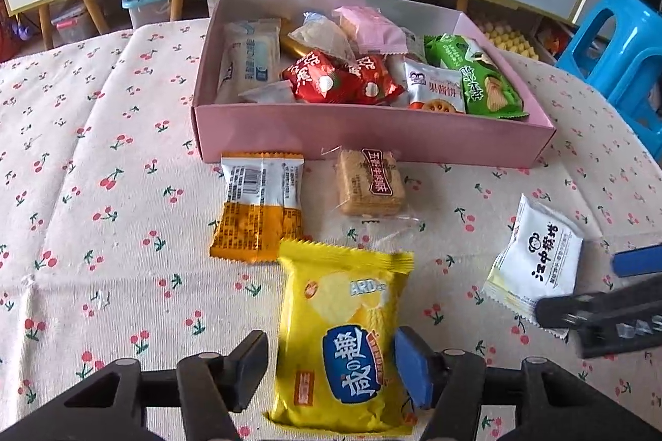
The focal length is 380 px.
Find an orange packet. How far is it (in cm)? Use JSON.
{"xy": [259, 207], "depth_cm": 19.9}
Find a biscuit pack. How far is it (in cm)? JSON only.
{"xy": [370, 183], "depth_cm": 20.9}
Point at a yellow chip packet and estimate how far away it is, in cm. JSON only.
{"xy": [340, 341], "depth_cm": 15.3}
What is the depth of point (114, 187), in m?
0.21
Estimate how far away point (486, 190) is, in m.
0.25
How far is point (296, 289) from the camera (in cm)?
16.6
